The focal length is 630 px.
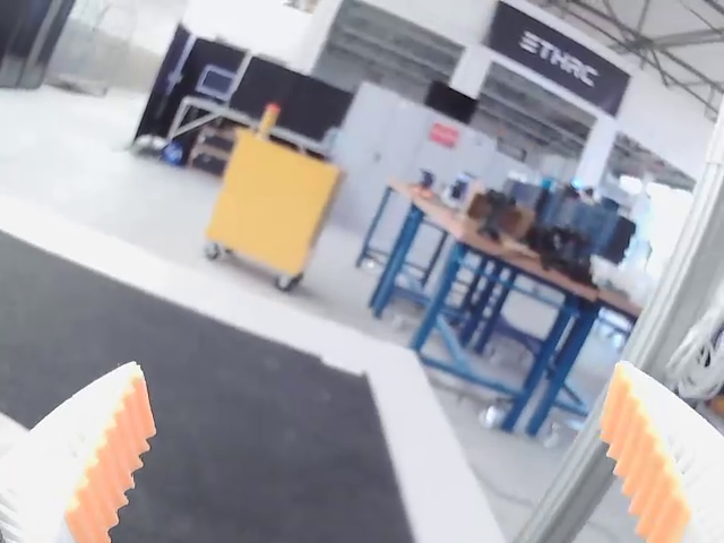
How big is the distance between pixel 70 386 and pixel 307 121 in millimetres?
5613

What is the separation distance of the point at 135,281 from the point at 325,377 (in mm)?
340

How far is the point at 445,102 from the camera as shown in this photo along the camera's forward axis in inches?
224.52

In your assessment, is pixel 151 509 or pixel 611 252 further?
pixel 611 252

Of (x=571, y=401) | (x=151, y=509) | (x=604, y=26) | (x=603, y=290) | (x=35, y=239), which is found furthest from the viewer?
(x=604, y=26)

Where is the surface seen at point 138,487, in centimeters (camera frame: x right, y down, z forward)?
(-19.4, 17.0, 46.5)

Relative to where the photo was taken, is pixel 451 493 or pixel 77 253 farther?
pixel 77 253

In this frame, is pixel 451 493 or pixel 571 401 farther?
pixel 571 401

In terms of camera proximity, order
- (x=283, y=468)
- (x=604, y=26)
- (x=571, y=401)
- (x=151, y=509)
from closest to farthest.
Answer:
(x=151, y=509) → (x=283, y=468) → (x=571, y=401) → (x=604, y=26)

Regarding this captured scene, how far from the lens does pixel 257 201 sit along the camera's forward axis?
3.706 meters

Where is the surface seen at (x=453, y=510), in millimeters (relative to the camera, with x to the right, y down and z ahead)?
(93, 254, 657)

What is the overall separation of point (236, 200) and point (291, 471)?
3.282 meters

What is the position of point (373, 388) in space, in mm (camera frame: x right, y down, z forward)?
(5, 157, 939)

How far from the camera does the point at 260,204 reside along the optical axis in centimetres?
370.6

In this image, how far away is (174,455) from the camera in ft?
1.765

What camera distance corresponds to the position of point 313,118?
19.307ft

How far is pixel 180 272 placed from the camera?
1.078 metres

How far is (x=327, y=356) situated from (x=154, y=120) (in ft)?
19.307

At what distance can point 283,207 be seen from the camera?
368.8 cm

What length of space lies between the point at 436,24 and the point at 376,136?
1.598 metres

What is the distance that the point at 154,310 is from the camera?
858 millimetres

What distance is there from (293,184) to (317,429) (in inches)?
120.36

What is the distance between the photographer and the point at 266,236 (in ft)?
12.245
